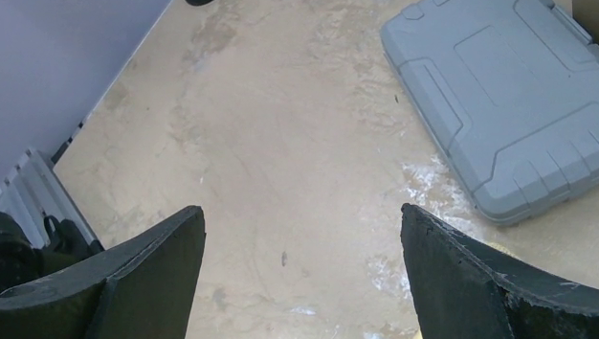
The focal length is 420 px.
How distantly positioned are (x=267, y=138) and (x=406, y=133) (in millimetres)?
149

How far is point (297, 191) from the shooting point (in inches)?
15.76

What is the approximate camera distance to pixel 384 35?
0.36m

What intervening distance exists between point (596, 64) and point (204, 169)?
0.37 metres

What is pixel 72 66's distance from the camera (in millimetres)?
654

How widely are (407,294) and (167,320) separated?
24.4cm

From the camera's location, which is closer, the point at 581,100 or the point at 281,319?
the point at 581,100

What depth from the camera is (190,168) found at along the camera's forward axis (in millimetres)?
486

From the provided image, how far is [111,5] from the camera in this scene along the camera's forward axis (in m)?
0.65

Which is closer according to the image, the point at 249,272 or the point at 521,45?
the point at 521,45

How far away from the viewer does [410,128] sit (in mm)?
364

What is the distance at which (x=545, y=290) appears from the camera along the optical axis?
7.4cm

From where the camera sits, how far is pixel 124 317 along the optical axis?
0.273 ft

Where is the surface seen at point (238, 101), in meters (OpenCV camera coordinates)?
(-0.071, -0.080, 0.486)

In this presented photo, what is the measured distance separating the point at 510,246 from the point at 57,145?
694mm

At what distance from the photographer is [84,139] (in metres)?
0.63

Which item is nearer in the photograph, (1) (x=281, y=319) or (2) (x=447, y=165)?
(2) (x=447, y=165)

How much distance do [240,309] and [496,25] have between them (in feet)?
1.05

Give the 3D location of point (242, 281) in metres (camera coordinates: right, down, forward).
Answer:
(-0.054, 0.105, 0.395)

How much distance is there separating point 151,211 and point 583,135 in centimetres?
43.0

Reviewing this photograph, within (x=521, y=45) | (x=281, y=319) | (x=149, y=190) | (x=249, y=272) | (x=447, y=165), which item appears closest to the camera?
(x=521, y=45)

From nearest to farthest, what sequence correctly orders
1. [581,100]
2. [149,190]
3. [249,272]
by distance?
1. [581,100]
2. [249,272]
3. [149,190]

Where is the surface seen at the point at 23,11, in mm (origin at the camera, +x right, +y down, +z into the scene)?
(-390, -224, 581)
